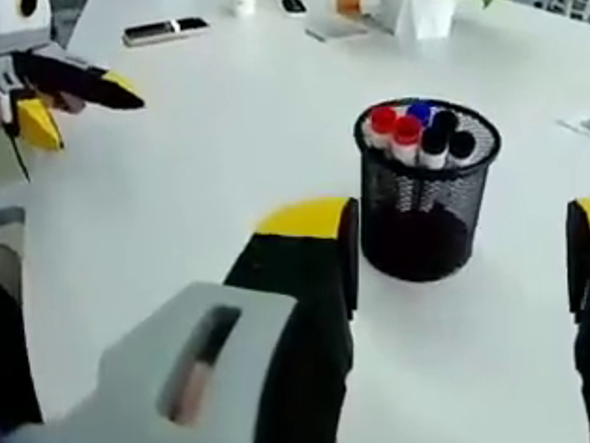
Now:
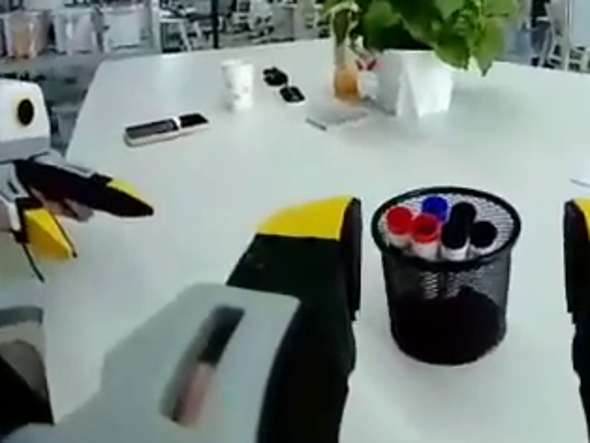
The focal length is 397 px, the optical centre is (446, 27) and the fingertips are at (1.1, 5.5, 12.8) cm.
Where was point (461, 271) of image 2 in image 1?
[437, 180]
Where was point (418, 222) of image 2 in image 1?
[400, 123]
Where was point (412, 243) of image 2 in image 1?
[392, 144]
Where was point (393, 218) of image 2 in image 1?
[377, 118]
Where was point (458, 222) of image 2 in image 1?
[439, 128]
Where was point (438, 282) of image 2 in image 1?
[413, 189]
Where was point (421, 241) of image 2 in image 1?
[402, 143]
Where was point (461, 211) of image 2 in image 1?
[444, 118]
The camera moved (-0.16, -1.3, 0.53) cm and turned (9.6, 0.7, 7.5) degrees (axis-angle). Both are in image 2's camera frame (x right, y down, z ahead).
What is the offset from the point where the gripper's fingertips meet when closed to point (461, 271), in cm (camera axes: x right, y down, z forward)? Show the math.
In image 1: (437, 180)
Lens distortion: too large to triangulate
Estimated depth ≈ 17.7 cm
Right of the camera ≈ 0.8 cm
Down from the camera ≈ 12.6 cm
Offset = (right, down, depth) - fingertips = (0.8, 12.6, 17.7) - (1.1, 5.5, 12.8) = (-0.3, 7.1, 4.9) cm
Between the fingers? no
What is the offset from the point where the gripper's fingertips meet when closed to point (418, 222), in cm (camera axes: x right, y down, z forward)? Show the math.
In image 1: (400, 123)
Lens distortion: too large to triangulate
Estimated depth ≈ 17.6 cm
Right of the camera ≈ -1.4 cm
Down from the camera ≈ 9.5 cm
Offset = (right, down, depth) - fingertips = (-1.4, 9.5, 17.6) - (1.1, 5.5, 12.8) = (-2.5, 4.0, 4.8) cm
Between the fingers? no
